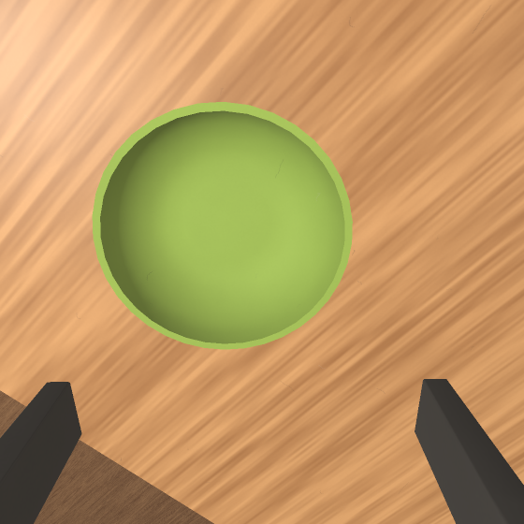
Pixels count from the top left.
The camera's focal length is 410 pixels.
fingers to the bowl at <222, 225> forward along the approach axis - 8.6 cm.
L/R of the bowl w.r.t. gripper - Left.
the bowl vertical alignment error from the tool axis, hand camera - Up by 2.7 cm.
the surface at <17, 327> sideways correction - Left by 11.9 cm.
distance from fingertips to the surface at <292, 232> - 9.1 cm.
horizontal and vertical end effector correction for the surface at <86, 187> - Left by 7.4 cm and up by 4.4 cm.
